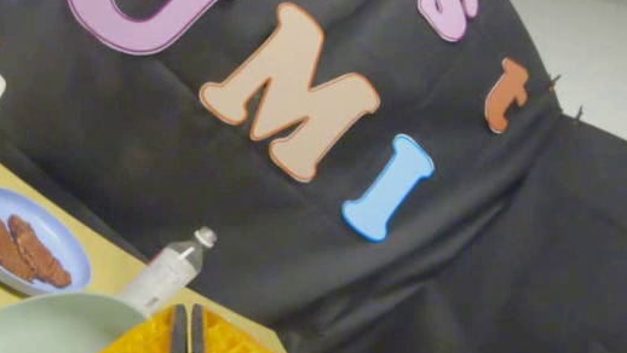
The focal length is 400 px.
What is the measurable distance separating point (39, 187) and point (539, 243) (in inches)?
58.02

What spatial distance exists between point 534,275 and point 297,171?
90.2 cm

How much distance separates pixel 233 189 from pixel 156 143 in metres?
0.21

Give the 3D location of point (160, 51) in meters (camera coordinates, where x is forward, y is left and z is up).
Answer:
(0.739, 0.307, 0.300)

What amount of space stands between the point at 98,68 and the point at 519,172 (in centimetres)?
139.0

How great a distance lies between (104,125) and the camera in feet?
2.38

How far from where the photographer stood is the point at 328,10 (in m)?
0.89

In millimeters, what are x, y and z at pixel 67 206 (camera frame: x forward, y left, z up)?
(731, 520, -81)

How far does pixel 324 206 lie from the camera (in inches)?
39.45

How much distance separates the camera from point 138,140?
30.19 inches

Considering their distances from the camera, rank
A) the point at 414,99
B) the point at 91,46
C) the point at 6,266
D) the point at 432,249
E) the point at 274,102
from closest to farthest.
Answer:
the point at 6,266 < the point at 91,46 < the point at 274,102 < the point at 414,99 < the point at 432,249

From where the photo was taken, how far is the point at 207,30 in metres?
0.77

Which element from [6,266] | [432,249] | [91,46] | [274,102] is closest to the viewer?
[6,266]

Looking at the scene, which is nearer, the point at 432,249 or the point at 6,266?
the point at 6,266

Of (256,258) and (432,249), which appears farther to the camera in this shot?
(432,249)

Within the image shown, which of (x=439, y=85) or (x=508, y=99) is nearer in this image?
(x=439, y=85)

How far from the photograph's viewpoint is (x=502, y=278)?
3.857 feet

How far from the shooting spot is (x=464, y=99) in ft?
3.83

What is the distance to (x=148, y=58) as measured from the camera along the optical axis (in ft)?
2.40

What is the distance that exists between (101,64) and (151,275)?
50.8cm

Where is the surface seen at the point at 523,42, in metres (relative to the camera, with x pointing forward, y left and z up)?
(1.276, -0.837, 0.539)

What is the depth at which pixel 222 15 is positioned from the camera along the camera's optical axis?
77.9 cm

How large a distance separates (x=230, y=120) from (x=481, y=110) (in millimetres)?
834
